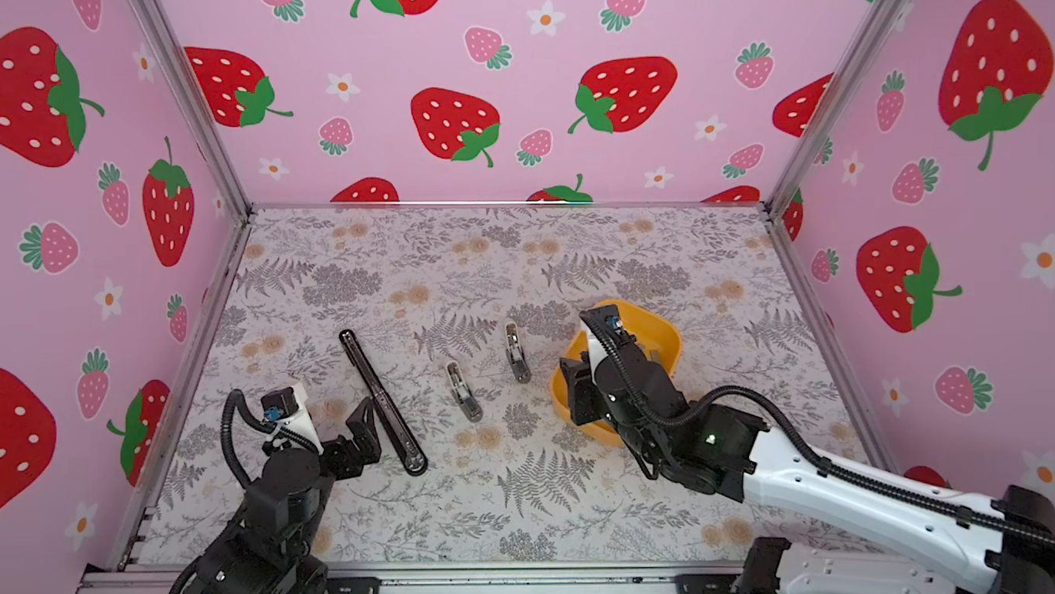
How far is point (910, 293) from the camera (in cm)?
88.9
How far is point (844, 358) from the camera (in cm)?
105.5
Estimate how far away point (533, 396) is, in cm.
95.6
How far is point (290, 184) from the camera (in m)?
1.233
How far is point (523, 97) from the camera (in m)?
1.078
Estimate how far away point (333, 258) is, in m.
1.149
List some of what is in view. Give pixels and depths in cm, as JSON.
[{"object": "beige mini stapler", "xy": [515, 353], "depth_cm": 98.7}]
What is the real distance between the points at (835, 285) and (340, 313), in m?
0.959
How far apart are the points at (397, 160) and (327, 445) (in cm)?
66.3
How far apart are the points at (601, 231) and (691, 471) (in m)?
0.708
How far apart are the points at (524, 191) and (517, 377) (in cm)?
45.5
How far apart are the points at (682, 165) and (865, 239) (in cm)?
36.5
